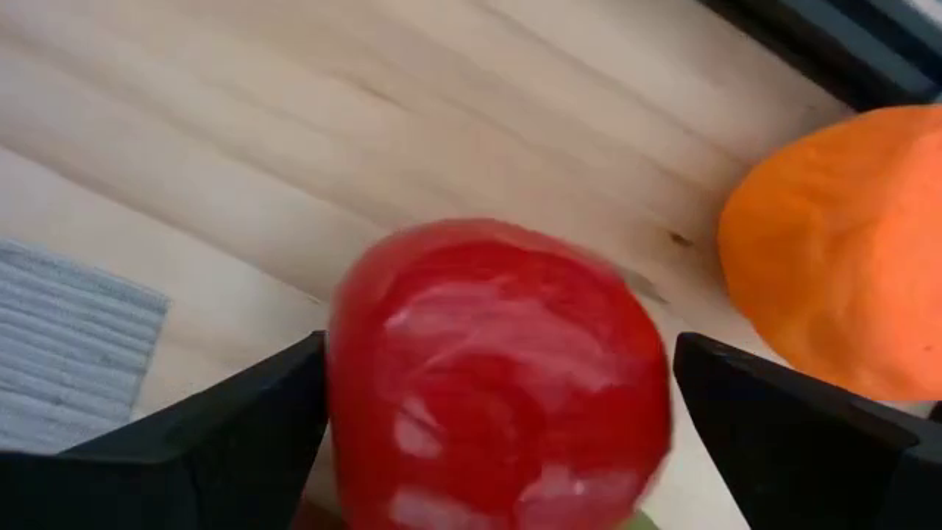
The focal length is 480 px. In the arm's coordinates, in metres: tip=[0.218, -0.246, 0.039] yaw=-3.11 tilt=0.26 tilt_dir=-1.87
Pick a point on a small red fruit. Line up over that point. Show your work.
Small red fruit: at (501, 367)
Going straight down, the gripper lands at: (513, 350)
Offset right in the image ≈ -0.006 m
Offset up in the image ≈ 0.003 m
Image right, in the arm's axes = (cos(yaw), sin(yaw)) = (cos(-3.11), sin(-3.11)) = (-1.000, -0.032)
Image up, in the arm's axes = (-sin(yaw), cos(yaw)) = (0.032, -1.000)
Move = offset right * image right + offset up * image up = -0.006 * (-1.000, -0.032) + 0.003 * (0.032, -1.000) = (0.006, -0.003) m
Target = tip + move = (0.218, -0.246) + (0.006, -0.003) = (0.224, -0.249) m
Length of the move = sqrt(0.006^2 + (-0.003)^2) = 0.007 m
Already lined up (within 0.02 m)? 0.007 < 0.02, so yes
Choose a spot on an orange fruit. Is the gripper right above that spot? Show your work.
Orange fruit: at (845, 252)
Going straight down, the gripper lands at: (513, 350)
Offset right in the image ≈ 0.075 m
Offset up in the image ≈ 0.022 m
Image right, in the arm's axes = (cos(yaw), sin(yaw)) = (cos(-3.11), sin(-3.11)) = (-1.000, -0.032)
Image up, in the arm's axes = (-sin(yaw), cos(yaw)) = (0.032, -1.000)
Move = offset right * image right + offset up * image up = 0.075 * (-1.000, -0.032) + 0.022 * (0.032, -1.000) = (-0.074, -0.024) m
Target = tip + move = (0.218, -0.246) + (-0.074, -0.024) = (0.144, -0.270) m
Length of the move = sqrt((-0.074)^2 + (-0.024)^2) = 0.078 m
Lined up (within 0.02 m)? 0.078 >= 0.02, so no
